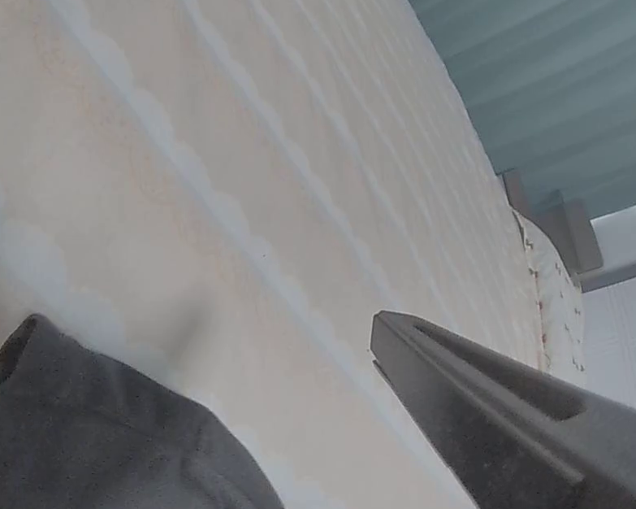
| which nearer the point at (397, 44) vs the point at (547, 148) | The point at (397, 44). |
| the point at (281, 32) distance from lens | 27 cm. |
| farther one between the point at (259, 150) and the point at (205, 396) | The point at (259, 150). |
